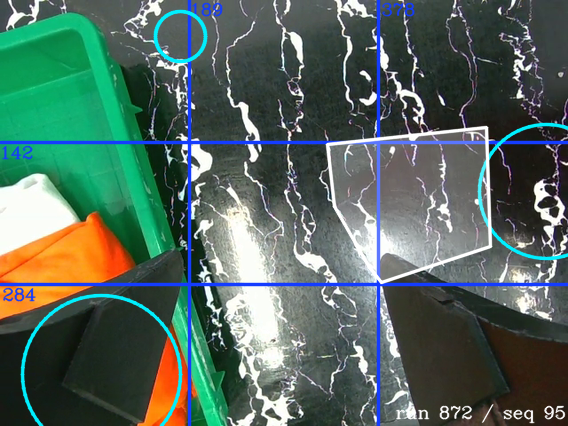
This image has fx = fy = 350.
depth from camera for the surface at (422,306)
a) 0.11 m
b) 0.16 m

a

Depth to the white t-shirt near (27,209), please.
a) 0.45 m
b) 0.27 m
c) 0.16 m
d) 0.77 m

b

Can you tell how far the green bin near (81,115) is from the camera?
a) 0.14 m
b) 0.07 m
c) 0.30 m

c

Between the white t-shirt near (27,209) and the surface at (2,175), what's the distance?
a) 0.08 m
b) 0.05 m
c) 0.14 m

a

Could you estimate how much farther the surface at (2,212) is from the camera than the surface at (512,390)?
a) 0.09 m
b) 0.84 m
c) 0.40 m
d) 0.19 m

d

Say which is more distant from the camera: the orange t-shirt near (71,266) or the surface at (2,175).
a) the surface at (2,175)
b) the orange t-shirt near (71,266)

a

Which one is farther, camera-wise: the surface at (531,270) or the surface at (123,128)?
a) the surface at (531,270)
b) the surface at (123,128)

a

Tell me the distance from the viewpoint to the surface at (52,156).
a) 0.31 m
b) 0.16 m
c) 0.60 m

a

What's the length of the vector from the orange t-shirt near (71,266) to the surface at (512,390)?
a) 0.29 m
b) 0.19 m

a

